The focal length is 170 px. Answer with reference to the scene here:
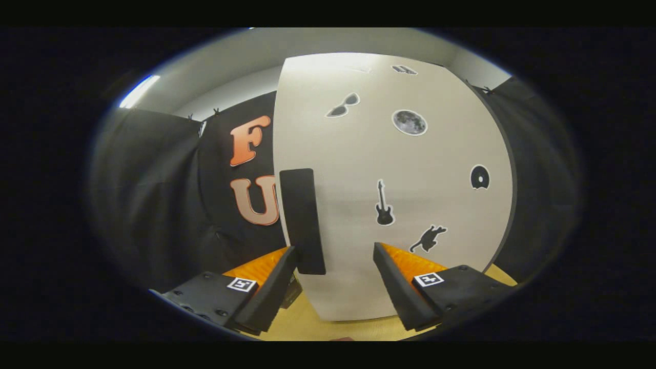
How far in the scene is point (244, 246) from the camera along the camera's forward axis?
2.692 ft

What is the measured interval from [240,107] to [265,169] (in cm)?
49.9

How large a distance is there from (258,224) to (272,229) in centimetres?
8.8

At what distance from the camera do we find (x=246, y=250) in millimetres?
823

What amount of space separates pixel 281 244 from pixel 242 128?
2.375ft

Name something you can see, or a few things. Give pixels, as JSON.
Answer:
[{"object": "tall white cabinet door", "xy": [410, 195]}, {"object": "pale wooden tabletop", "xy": [307, 323]}]

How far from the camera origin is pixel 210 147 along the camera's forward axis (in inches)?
31.50

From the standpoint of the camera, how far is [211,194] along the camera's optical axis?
2.648ft

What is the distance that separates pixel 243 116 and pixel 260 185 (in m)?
0.473

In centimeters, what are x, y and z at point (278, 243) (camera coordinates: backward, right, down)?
(-77.3, -27.0, 29.8)

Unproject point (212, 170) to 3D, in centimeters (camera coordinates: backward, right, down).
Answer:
(-80.0, -70.3, -14.0)

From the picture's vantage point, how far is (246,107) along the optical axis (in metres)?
0.752

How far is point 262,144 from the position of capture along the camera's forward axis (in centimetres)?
73.0

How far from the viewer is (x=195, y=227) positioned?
2.443 feet

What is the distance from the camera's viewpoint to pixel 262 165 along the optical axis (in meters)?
0.739
